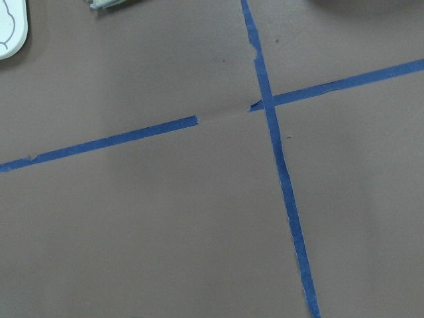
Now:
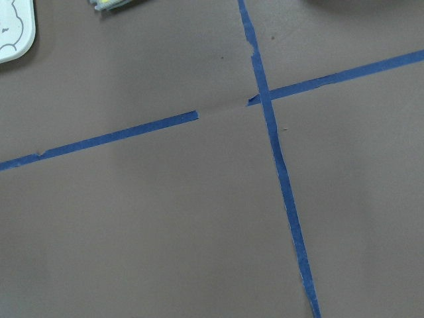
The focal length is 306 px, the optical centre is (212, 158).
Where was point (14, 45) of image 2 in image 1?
[5, 43]
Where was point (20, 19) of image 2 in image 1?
[11, 16]
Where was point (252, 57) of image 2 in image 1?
[255, 60]
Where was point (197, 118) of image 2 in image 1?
[196, 123]
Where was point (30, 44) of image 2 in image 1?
[22, 43]
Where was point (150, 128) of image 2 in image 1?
[147, 133]
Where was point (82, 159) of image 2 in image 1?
[75, 165]
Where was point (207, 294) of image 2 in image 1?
[205, 308]
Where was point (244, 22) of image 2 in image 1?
[247, 23]
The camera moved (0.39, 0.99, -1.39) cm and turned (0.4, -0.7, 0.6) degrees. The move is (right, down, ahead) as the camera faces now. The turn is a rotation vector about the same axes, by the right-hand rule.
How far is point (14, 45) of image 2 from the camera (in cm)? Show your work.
In image 1: (5, 43)
Lens distortion: small
Without the rotation = (5, 43) rotated by (-0.4, 0.7, -0.6) degrees = (10, 48)
Parallax in x = 10 - 14 = -4 px, too small to triangulate
Estimated depth: about 37.0 cm
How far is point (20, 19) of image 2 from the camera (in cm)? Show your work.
In image 1: (11, 16)
Lens distortion: small
Without the rotation = (11, 16) rotated by (-0.4, 0.7, -0.6) degrees = (15, 22)
Parallax in x = 15 - 20 = -5 px, too small to triangulate
Estimated depth: about 37.1 cm
